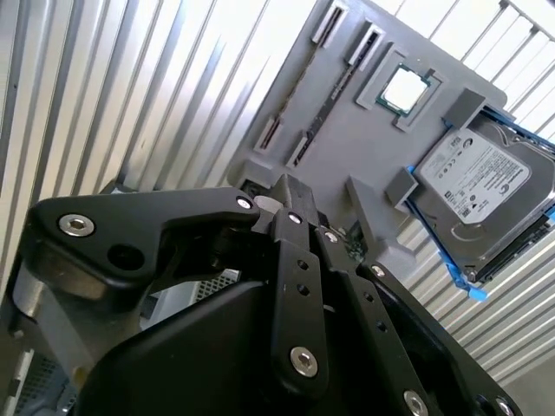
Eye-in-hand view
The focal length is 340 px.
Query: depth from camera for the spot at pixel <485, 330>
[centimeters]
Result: Estimated at 50.8 centimeters.
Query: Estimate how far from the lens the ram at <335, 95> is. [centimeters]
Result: Close to 31.3 centimeters.
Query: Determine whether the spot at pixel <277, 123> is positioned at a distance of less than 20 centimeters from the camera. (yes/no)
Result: no
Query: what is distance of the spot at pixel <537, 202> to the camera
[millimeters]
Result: About 226 millimeters from the camera.
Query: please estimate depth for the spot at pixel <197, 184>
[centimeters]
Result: I'd say 38.4 centimeters.
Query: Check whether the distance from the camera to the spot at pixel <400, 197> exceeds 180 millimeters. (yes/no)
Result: yes
